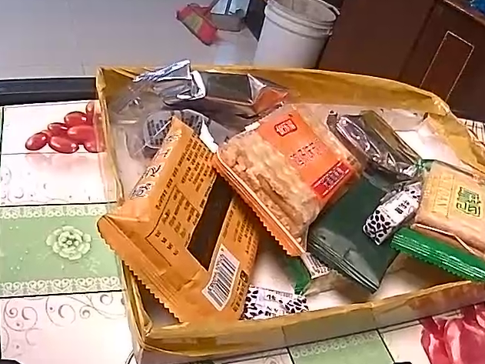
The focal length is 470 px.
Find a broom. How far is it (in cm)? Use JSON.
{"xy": [196, 15], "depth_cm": 216.7}
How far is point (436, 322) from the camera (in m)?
0.26
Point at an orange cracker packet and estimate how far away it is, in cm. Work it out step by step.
Location: (187, 238)
Edges: (139, 177), (246, 289)
Size in the image = √((246 − 139)² + (289 − 177)²) = 155 px
Physical size ≈ 7.1 cm
Depth = focal length × physical size ÷ size in the image = 470 × 7.1 ÷ 155 = 21.5 cm
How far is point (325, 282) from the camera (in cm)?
24.4
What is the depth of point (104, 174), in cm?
25.8
